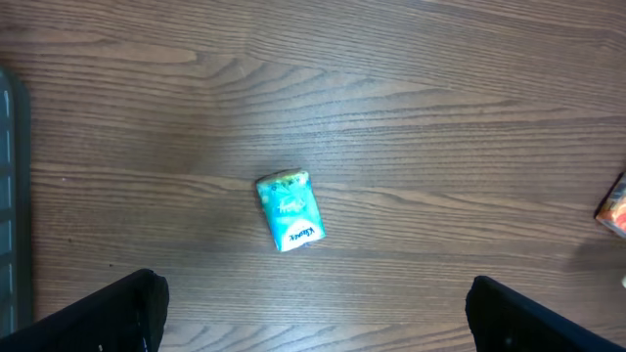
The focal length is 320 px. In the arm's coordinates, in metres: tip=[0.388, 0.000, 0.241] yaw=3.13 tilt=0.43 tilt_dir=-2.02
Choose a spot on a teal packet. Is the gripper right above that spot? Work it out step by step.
Teal packet: pixel (284, 189)
Where the gripper would land: (271, 195)
Error right in the image ≈ 0.012 m
Error up in the image ≈ 0.006 m
Image right, in the arm's axes = (cos(yaw), sin(yaw)) = (cos(3.13), sin(3.13)) = (-1.000, 0.012)
Image up, in the arm's axes = (-sin(yaw), cos(yaw)) = (-0.012, -1.000)
Move = error right × image right + error up × image up = 0.012 × (-1.000, 0.012) + 0.006 × (-0.012, -1.000) = (-0.012, -0.006) m
Goal = tip + move = (0.388, 0.000) + (-0.012, -0.006) = (0.376, -0.006) m
Length of the move = √((-0.012)² + (-0.006)²) = 0.013 m
Lined up (within 0.02 m)? 0.013 < 0.02, so yes
